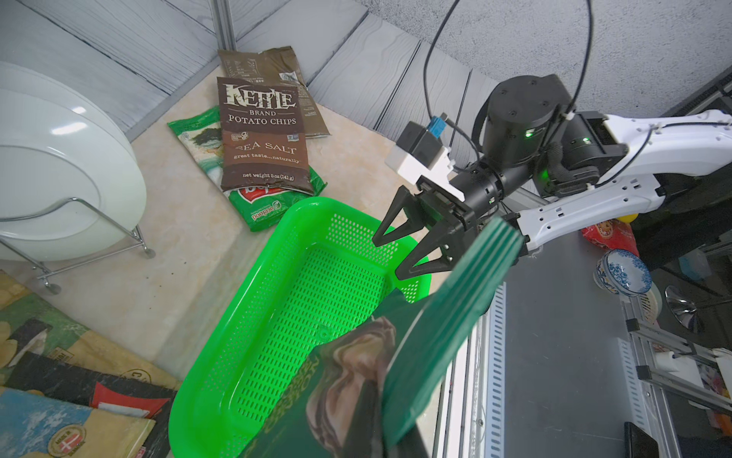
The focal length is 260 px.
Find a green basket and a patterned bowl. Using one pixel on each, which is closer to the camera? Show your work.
Green basket: at (321, 277), depth ≈ 47.7 cm
Patterned bowl: at (621, 274), depth ≈ 65.8 cm
Depths: 47.7 < 65.8
Answer: green basket
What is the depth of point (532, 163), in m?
0.293
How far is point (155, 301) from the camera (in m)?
0.387
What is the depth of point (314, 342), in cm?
42.7
